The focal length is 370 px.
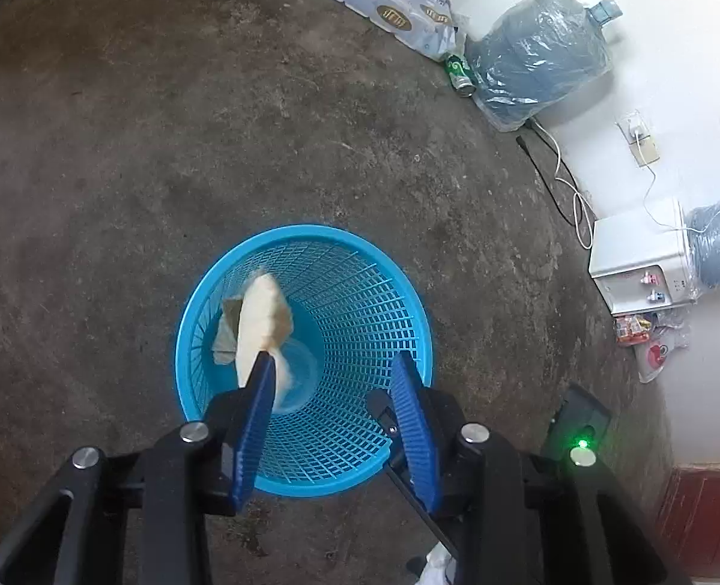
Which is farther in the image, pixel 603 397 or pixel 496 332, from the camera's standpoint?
pixel 603 397

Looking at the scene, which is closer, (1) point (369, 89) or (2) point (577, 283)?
(1) point (369, 89)

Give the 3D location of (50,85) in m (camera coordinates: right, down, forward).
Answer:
(-0.499, -0.336, 0.368)

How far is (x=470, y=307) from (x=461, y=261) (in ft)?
0.319

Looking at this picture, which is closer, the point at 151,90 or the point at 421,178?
the point at 151,90

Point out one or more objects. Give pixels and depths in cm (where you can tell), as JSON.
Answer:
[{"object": "floor", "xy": [88, 141], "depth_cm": 40.9}, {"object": "blue basket", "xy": [208, 285]}]

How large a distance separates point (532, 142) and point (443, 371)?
77.9 centimetres

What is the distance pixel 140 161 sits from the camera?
0.452m

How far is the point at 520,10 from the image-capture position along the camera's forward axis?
648 mm

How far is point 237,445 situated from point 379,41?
90.8cm

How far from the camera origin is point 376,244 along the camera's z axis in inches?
25.36

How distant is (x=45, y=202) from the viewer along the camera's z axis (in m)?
0.371

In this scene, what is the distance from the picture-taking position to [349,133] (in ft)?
2.119

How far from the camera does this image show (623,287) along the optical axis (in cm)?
102.8

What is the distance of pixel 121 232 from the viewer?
0.432 metres

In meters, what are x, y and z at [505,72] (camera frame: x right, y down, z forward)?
(0.383, -0.549, 0.766)

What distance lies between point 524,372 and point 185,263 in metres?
0.769

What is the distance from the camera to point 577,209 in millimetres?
1088
